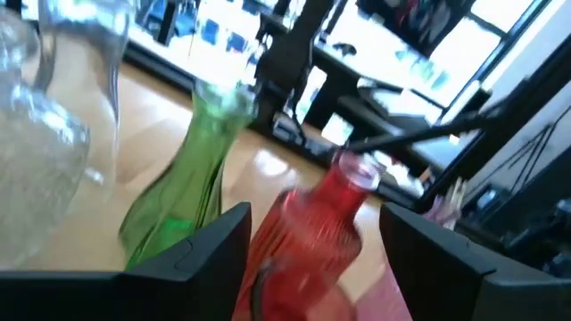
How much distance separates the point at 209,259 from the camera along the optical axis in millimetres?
64

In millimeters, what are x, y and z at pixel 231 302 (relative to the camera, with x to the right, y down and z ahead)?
(-16, 40, 82)

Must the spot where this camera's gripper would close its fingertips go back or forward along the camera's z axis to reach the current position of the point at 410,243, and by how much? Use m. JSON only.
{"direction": "back", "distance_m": 0.026}

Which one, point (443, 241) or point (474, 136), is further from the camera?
point (474, 136)

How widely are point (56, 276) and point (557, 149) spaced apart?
3.582 metres

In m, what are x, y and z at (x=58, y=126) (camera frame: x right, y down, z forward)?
(-0.099, -0.016, 0.123)

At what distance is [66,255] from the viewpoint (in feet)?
0.571

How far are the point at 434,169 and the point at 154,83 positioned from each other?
0.649 m

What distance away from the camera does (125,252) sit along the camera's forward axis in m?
0.191

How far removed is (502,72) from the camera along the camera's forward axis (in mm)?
2267

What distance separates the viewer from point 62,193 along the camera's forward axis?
140mm

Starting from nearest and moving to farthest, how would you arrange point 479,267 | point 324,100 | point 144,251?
point 479,267 → point 144,251 → point 324,100

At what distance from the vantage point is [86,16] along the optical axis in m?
0.143

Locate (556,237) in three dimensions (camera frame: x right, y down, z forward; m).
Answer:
(0.505, 0.140, 0.538)

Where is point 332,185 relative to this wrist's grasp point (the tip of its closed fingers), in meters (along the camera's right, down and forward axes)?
(0.014, -0.007, 0.047)

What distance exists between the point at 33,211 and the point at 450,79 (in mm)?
2959

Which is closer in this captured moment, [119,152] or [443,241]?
[443,241]

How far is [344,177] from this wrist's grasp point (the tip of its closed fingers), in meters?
0.047

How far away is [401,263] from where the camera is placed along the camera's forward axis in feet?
0.294

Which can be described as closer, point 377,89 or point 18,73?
point 18,73

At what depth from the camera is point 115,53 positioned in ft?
0.534

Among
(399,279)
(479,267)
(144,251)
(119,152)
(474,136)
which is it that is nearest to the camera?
(479,267)

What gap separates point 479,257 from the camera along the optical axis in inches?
2.56

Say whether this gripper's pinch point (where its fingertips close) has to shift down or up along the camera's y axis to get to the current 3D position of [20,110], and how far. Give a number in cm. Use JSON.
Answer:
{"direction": "up", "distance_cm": 3.9}

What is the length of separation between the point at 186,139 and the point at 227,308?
0.351ft

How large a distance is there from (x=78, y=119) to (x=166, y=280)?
0.127 meters

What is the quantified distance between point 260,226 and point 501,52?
2861 mm
